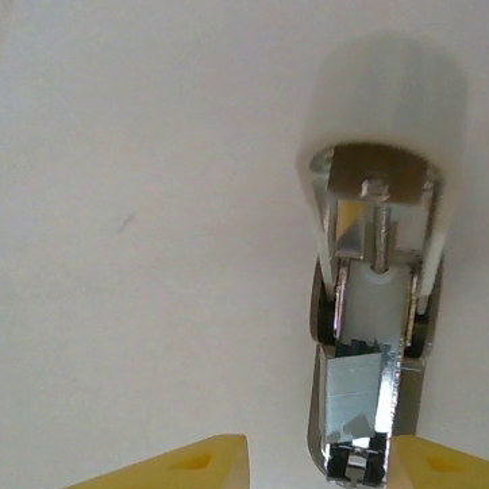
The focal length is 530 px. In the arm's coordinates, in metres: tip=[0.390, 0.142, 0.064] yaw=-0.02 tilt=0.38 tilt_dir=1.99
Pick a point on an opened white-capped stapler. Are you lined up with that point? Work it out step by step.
Opened white-capped stapler: at (374, 284)
Spot straight below the gripper: (339, 401)
Gap right in the picture ≈ 0.007 m
Gap up in the picture ≈ 0.028 m
Picture right, in the arm's axes = (cos(yaw), sin(yaw)) = (cos(-0.02), sin(-0.02)) = (1.000, -0.020)
Picture up, in the arm's axes = (-sin(yaw), cos(yaw)) = (0.020, 1.000)
Move = gap right × picture right + gap up × picture up = 0.007 × (1.000, -0.020) + 0.028 × (0.020, 1.000) = (0.008, 0.028) m
Goal = tip + move = (0.390, 0.142) + (0.008, 0.028) = (0.398, 0.170) m
Distance to move = √(0.008² + 0.028²) = 0.029 m
Lined up (within 0.02 m)? 0.029 ≥ 0.02, so no
